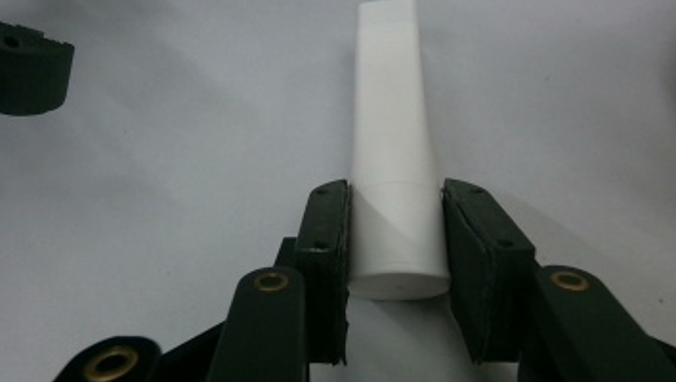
- Estimate, in the real 3D scene, the distance from the spot at pixel (434, 8) to the spot at pixel (671, 8).
A) 4 cm
B) 8 cm
- B
- Determine whether the spot at pixel (33, 176) is located at a distance greater than 20 cm from the camera.
A) Yes
B) No
- B
- Looking at this photo, what's the depth of the spot at pixel (453, 342)?
A) 6 cm
B) 16 cm
C) 10 cm
D) 4 cm
- C
- Taking depth into account, what's the distance between the spot at pixel (226, 197) and the spot at pixel (453, 342)?
A) 5 cm
B) 8 cm
C) 16 cm
D) 11 cm
- B
